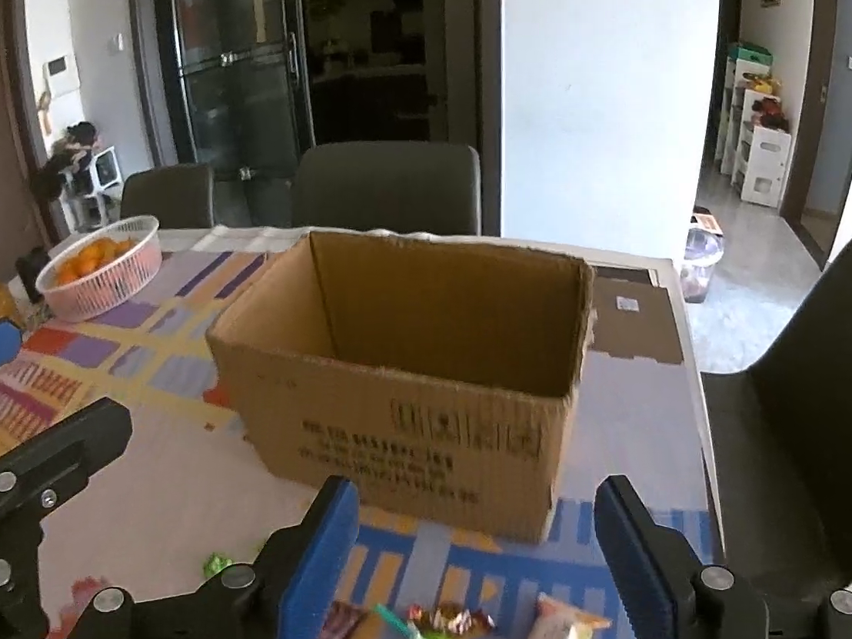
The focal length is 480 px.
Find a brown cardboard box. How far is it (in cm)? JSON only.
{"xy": [403, 321], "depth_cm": 39.8}
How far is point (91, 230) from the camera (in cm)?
163.0
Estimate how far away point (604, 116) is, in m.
1.182
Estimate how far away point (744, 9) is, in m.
2.962
